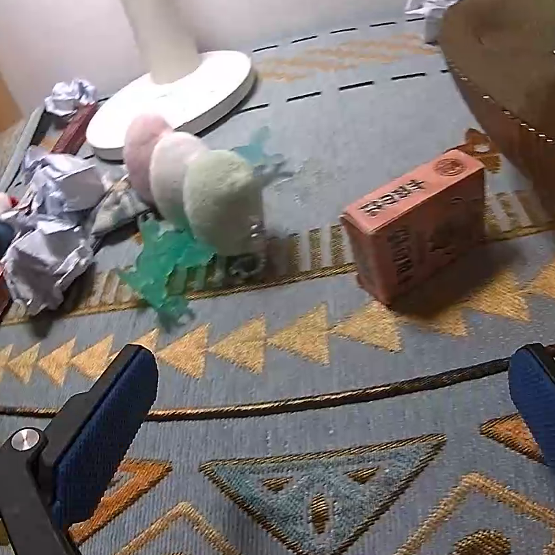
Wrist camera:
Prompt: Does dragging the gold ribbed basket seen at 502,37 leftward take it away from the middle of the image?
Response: No.

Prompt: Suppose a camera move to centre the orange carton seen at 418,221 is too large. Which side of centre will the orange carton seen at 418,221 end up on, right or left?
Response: Left.

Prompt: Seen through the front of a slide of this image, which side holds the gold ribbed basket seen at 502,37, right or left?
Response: Right.

